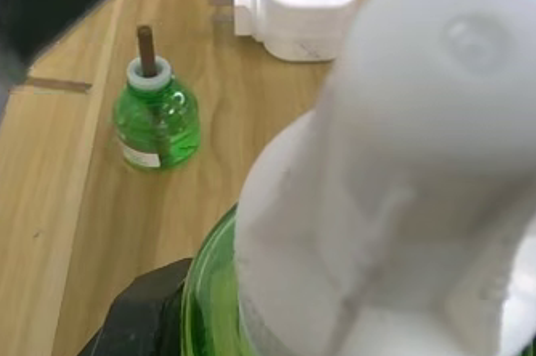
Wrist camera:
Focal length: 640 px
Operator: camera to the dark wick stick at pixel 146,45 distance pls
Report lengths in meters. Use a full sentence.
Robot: As far as I can tell, the dark wick stick at pixel 146,45 is 0.286 m from the camera.
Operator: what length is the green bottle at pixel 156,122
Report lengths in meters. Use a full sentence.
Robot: Physically, the green bottle at pixel 156,122 is about 0.057 m in length.
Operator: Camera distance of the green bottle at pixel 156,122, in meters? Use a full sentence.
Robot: From the viewpoint of this photo, the green bottle at pixel 156,122 is 0.307 m away.
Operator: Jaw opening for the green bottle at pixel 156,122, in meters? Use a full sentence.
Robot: Edge to edge, the green bottle at pixel 156,122 spans 0.038 m.
